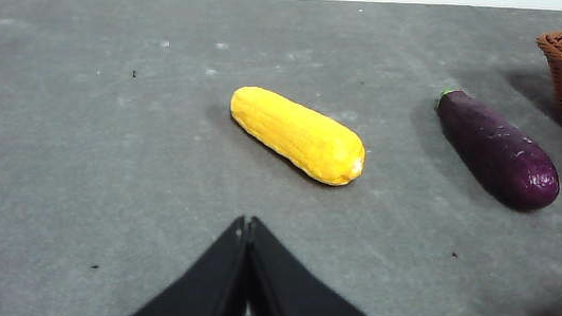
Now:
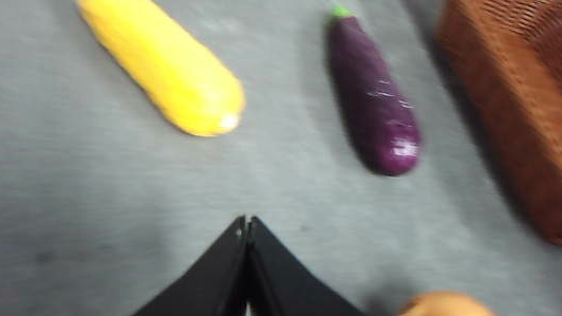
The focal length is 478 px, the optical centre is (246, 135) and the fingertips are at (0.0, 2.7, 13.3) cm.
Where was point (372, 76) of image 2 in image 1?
[489, 125]
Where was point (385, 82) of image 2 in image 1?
[503, 127]
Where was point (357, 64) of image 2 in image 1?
[472, 120]
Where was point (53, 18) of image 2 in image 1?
[212, 124]
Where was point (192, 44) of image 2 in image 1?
[319, 116]
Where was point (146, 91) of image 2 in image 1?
[288, 158]
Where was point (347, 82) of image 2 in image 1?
[466, 137]
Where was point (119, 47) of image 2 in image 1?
[263, 130]
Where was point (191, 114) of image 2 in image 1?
[325, 162]
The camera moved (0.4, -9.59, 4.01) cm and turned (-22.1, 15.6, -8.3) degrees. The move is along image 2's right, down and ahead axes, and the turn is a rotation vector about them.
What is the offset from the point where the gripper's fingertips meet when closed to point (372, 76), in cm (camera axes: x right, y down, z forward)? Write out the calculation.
In image 1: (489, 125)
Lens distortion: small
Corrected for the turn = (489, 125) rotated by (22.1, -15.6, 8.3) degrees = (364, -34)
Parallax in y = -34 - 76 = -110 px
Pixels from centre = -34 - 135 = -169 px
Depth = (focal length * move down - pixels from centre * move ahead) / parallax = (478 * (-9.59) - (-169) * 4.01) / (-110) = (-4584.02 - (-677.69)) / (-110) = -3906.33 / (-110) = 35.5 cm
Right of the camera = (x - centre x) * depth / focal length = (372 - 246) * 35.5 / 478 = 9.4 cm
Down from the camera = (y - centre y) * depth / focal length = (76 - 135) * 35.5 / 478 = -4.4 cm
Offset = (right, down, depth) - fingertips = (9.4, -4.4, 35.5) - (0.0, 2.7, 13.3) = (9.4, -7.1, 22.2) cm
Between the fingers? no
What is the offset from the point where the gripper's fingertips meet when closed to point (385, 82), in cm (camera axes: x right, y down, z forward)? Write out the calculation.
In image 1: (503, 127)
Lens distortion: small
Corrected for the turn = (503, 127) rotated by (22.1, -15.6, 8.3) degrees = (376, -29)
Parallax in y = -29 - 82 = -111 px
Pixels from centre = -29 - 135 = -164 px
Depth = (focal length * move down - pixels from centre * move ahead) / parallax = (478 * (-9.59) - (-164) * 4.01) / (-111) = (-4584.02 - (-657.64)) / (-111) = -3926.38 / (-111) = 35.4 cm
Right of the camera = (x - centre x) * depth / focal length = (385 - 246) * 35.4 / 478 = 10.3 cm
Down from the camera = (y - centre y) * depth / focal length = (82 - 135) * 35.4 / 478 = -3.9 cm
Offset = (right, down, depth) - fingertips = (10.3, -3.9, 35.4) - (0.0, 2.7, 13.3) = (10.3, -6.6, 22.1) cm
Between the fingers? no
